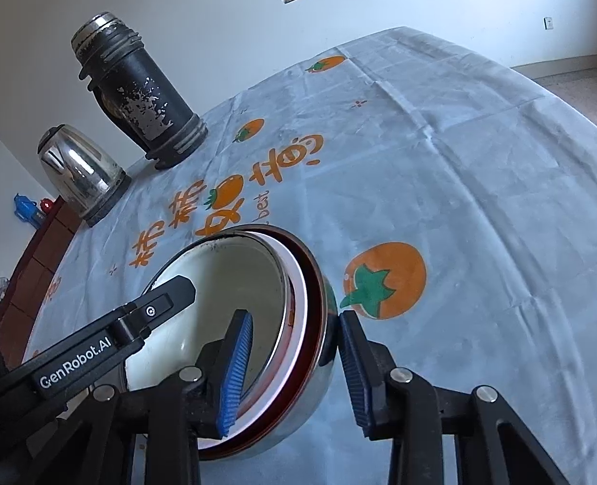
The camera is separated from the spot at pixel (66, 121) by 155.6 cm.
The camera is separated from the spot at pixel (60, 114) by 150.2 cm.
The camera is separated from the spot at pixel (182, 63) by 142.3 cm.
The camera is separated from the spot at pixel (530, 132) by 18.2 cm.
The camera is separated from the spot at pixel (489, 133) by 20.4 cm.
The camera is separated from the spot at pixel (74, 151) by 48.3 cm.
